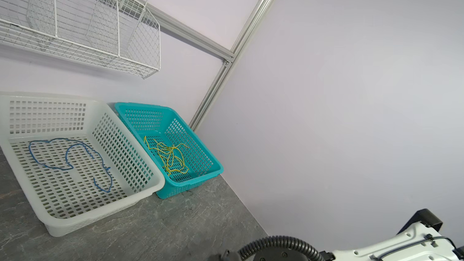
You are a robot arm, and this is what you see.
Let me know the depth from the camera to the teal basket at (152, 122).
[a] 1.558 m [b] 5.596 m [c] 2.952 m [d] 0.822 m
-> d
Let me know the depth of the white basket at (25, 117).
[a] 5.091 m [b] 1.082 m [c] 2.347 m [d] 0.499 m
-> d
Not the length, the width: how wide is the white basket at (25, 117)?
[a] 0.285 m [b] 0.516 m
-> a
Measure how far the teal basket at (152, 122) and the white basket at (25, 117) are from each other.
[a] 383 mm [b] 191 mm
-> a
